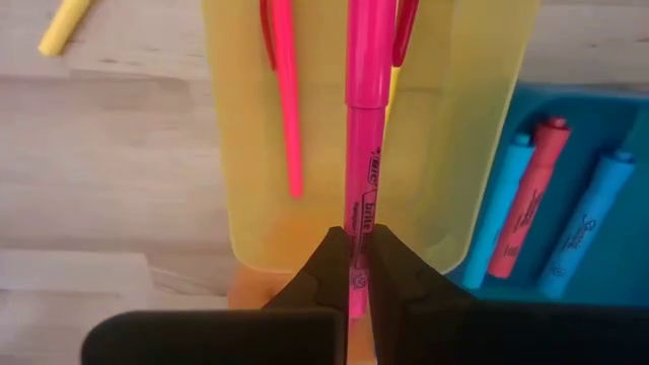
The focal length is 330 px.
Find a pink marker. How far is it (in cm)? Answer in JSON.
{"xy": [370, 20], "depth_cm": 7.6}
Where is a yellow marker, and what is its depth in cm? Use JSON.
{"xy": [64, 26], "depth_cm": 18.2}
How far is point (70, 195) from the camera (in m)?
0.242
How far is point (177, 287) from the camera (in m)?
0.285
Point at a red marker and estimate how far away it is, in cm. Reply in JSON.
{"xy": [553, 131], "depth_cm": 19.4}
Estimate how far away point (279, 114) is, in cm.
21.0
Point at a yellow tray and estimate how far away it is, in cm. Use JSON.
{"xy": [472, 31], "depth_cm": 18.4}
